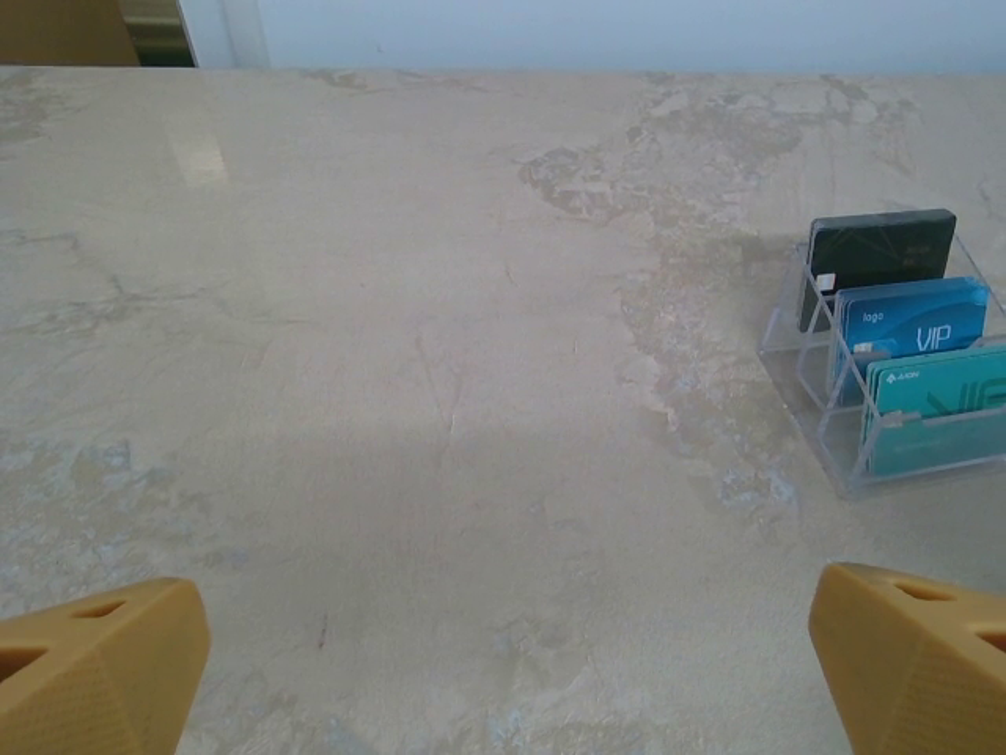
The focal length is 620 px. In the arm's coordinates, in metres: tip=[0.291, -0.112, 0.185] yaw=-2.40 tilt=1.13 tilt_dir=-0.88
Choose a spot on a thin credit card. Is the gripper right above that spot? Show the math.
Thin credit card: at (945, 386)
Going straight down, the gripper lands at: (450, 747)
Error right in the image ~ 0.235 m
Error up in the image ~ 0.151 m
Image right, in the arm's axes = (cos(yaw), sin(yaw)) = (cos(-2.40), sin(-2.40)) = (-0.737, -0.675)
Image up, in the arm's axes = (-sin(yaw), cos(yaw)) = (0.675, -0.737)
Move = error right * image right + error up * image up = 0.235 * (-0.737, -0.675) + 0.151 * (0.675, -0.737) = (-0.071, -0.270) m
Target = tip + move = (0.291, -0.112) + (-0.071, -0.270) = (0.220, -0.382) m
Length of the move = sqrt((-0.071)**2 + (-0.270)**2) = 0.279 m
Lined up (within 0.02 m)? 0.279 >= 0.02, so no
